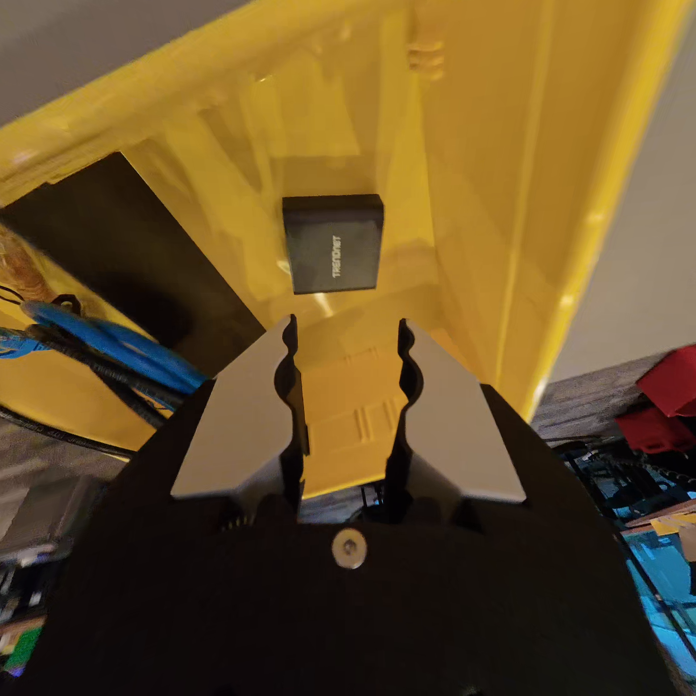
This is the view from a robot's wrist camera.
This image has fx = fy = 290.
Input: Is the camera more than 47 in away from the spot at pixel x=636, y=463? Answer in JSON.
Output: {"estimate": true}
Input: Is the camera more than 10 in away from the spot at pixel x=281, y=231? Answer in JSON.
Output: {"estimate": false}
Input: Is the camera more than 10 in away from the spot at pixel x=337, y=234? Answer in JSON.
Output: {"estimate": false}
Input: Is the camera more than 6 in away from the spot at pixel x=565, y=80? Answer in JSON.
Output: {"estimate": false}
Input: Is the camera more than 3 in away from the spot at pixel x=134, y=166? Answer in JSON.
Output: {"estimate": true}
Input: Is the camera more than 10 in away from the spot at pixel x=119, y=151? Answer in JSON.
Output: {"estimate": false}
